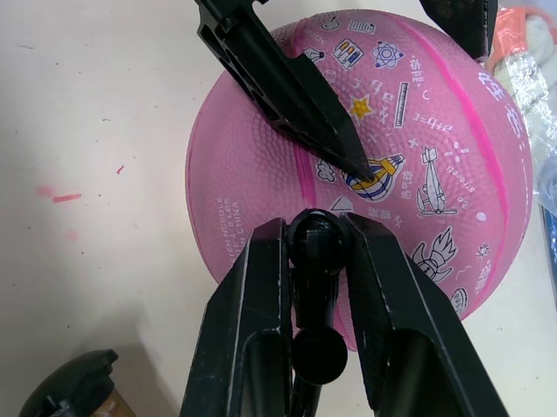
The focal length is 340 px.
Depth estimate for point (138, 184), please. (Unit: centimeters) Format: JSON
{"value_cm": 22.3}
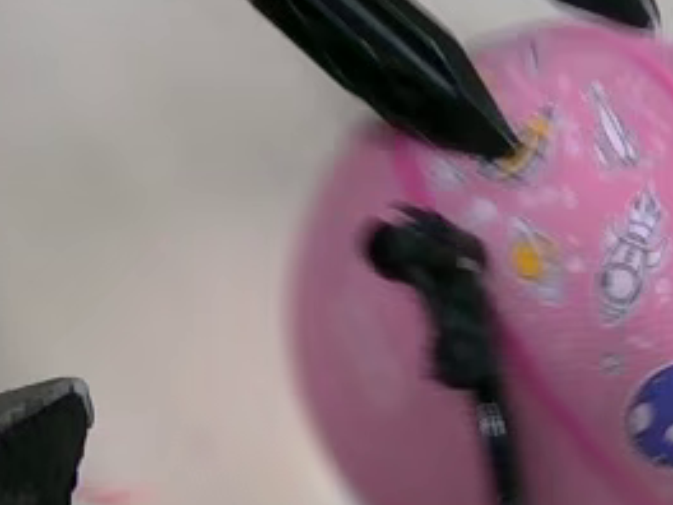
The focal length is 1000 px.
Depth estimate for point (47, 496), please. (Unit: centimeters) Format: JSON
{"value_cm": 8.9}
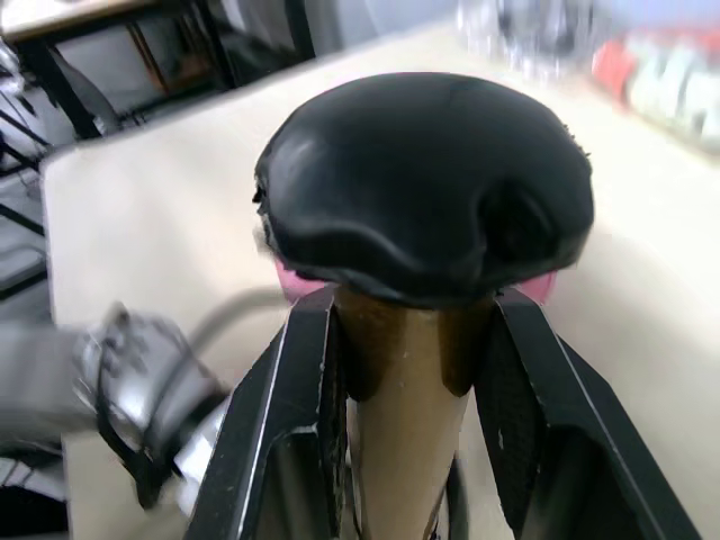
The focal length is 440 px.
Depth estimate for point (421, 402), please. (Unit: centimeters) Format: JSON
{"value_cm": 8.0}
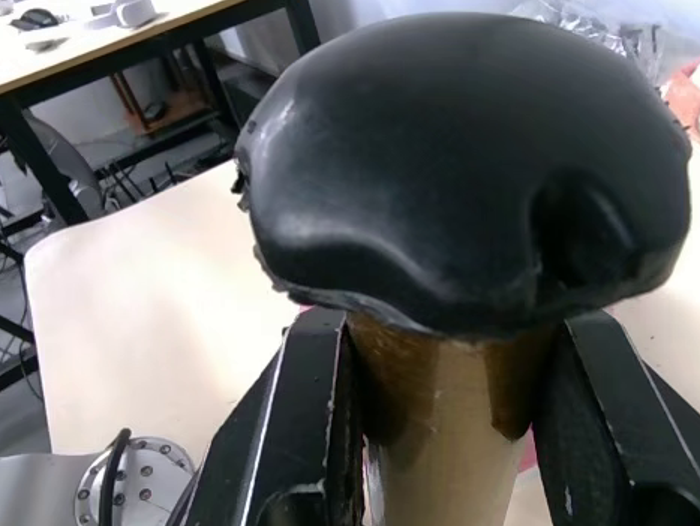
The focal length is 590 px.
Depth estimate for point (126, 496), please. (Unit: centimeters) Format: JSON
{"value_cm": 28.7}
